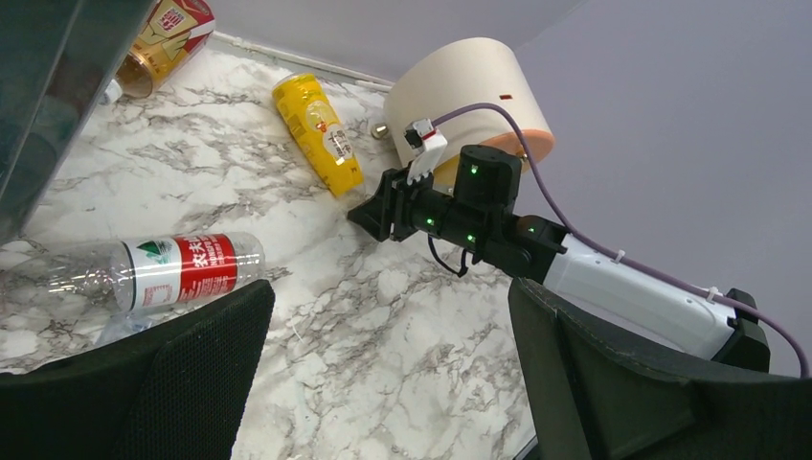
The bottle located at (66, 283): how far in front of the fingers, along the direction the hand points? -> approx. 4.7 in
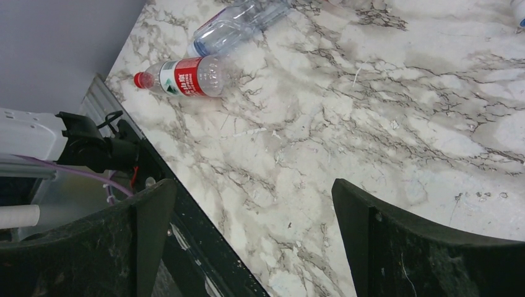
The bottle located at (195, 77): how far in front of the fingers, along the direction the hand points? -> approx. 10.5 in
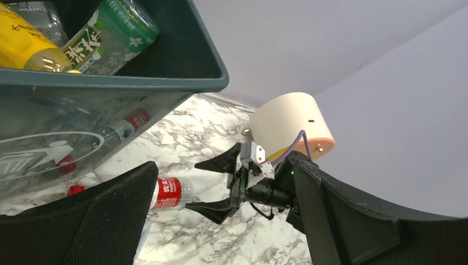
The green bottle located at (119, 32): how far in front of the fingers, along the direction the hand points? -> approx. 6.8 in
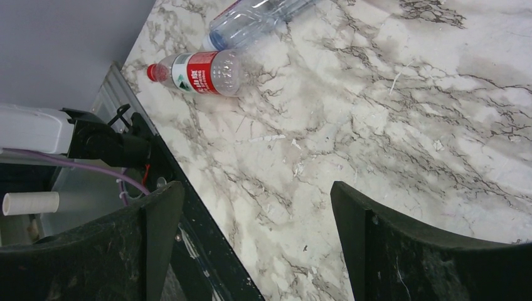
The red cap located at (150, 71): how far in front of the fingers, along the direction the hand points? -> approx. 13.3 in
